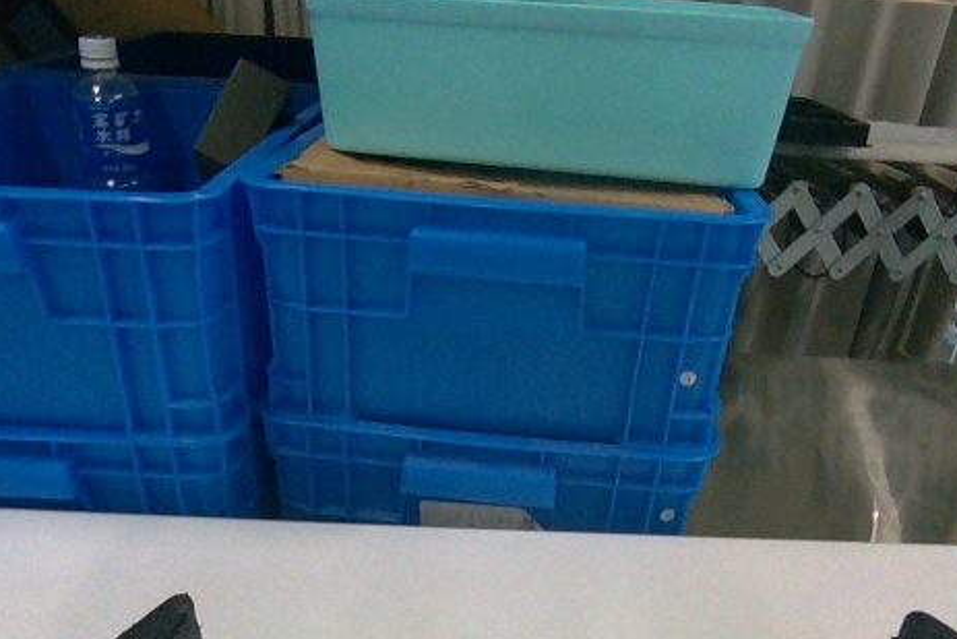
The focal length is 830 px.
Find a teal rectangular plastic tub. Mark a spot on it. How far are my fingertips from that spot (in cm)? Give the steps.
Where the fingertips would meet: pixel (541, 631), depth ~ 10.1 cm
Teal rectangular plastic tub: pixel (546, 75), depth ~ 51.4 cm
Ahead = object depth - fingertip depth = 51.4 - 10.1 = 41.3 cm
Right of the fingertips ~ 4.0 cm
Down from the fingertips ~ -25.3 cm
Total distance = sqrt(ahead**2 + right**2 + down**2) = sqrt(41.3**2 + 4.0**2 + (-25.3)**2) = 48.6 cm
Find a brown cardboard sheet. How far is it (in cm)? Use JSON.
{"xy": [495, 178], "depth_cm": 55.3}
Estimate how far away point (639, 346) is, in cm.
51.5
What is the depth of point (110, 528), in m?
0.53
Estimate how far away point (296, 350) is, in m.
0.53
